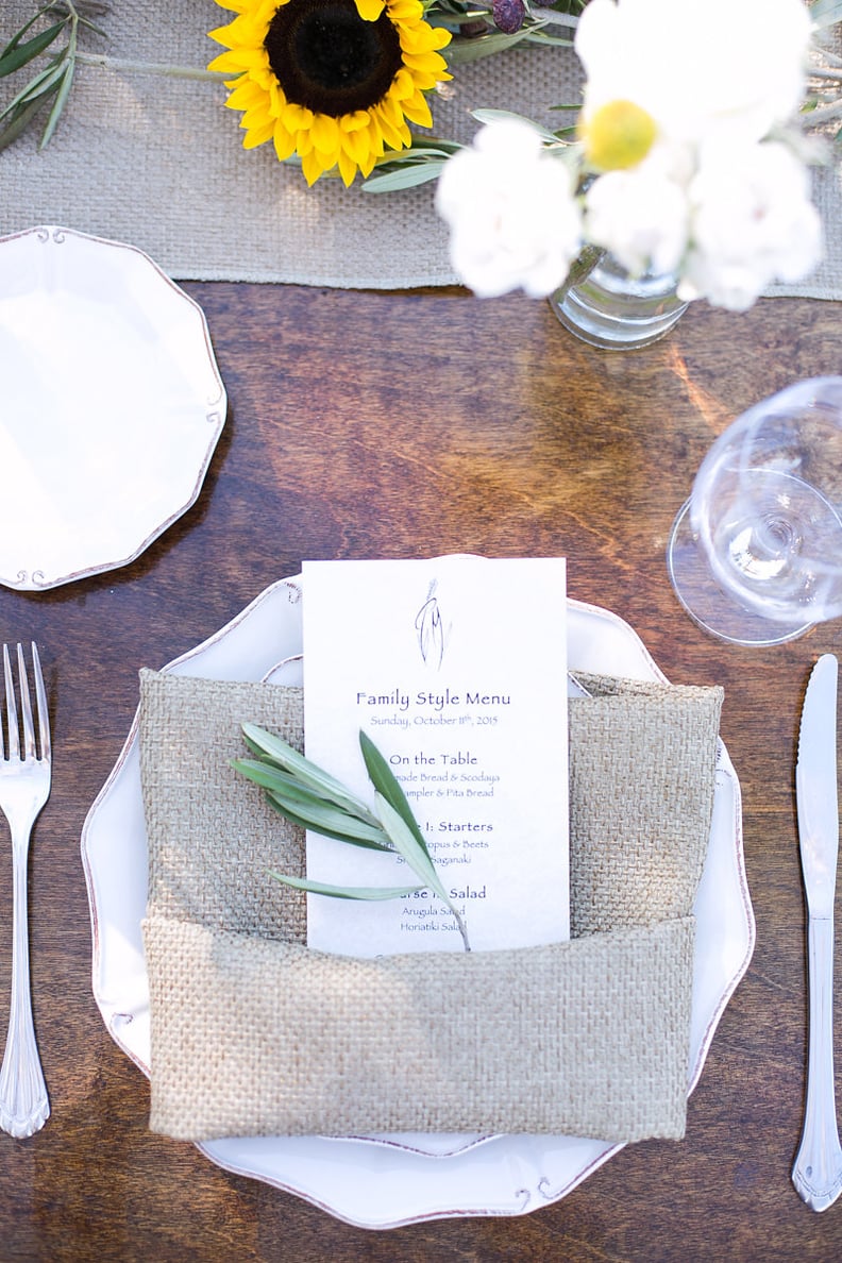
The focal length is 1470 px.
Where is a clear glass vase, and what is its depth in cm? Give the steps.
Pixel: (619, 306)
Endpoints: (551, 306), (686, 306)
Size in the image = 686 − 551 = 135 px
True size ≈ 6.1 cm
Depth = focal length × true size / size in the image = 1470 × 6.1 / 135 = 66.4 cm
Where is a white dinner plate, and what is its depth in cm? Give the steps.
Pixel: (396, 1162)
Endpoints: (93, 808), (688, 1092)
Size in the image = √((688 − 93)² + (1092 − 808)²) = 659 px
True size ≈ 28.5 cm
Depth = focal length × true size / size in the image = 1470 × 28.5 / 659 = 63.6 cm
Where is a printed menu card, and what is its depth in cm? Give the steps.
Pixel: (442, 745)
Endpoints: (431, 559), (457, 949)
Size in the image = √((457 − 431)² + (949 − 559)²) = 391 px
True size ≈ 17.0 cm
Depth = focal length × true size / size in the image = 1470 × 17.0 / 391 = 63.9 cm
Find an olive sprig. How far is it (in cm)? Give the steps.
Pixel: (342, 814)
Endpoints: (243, 737), (469, 944)
Size in the image = √((469 − 243)² + (944 − 737)²) = 306 px
True size ≈ 12.9 cm
Depth = focal length × true size / size in the image = 1470 × 12.9 / 306 = 62.0 cm
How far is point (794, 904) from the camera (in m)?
0.673
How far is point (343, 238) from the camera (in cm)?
69.1
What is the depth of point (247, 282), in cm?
68.8
